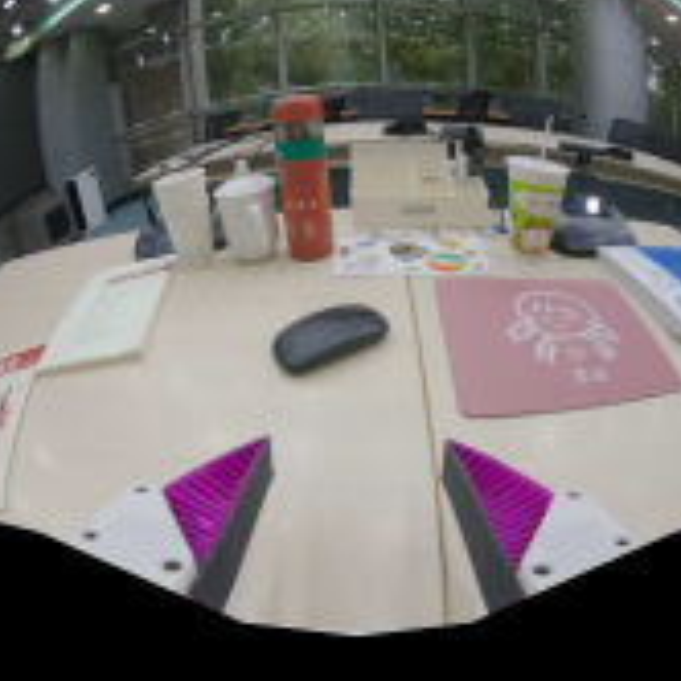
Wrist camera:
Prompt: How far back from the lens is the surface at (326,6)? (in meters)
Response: It's roughly 3.151m from the lens.

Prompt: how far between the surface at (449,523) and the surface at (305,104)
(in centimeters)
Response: The distance is about 44.2cm.

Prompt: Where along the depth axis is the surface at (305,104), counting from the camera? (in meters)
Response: Approximately 0.360m.

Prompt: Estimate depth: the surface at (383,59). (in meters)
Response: 3.720m, roughly.

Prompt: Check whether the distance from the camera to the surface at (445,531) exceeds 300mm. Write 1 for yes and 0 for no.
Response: 0

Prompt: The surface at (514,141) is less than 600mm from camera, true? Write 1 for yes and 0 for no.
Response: 0

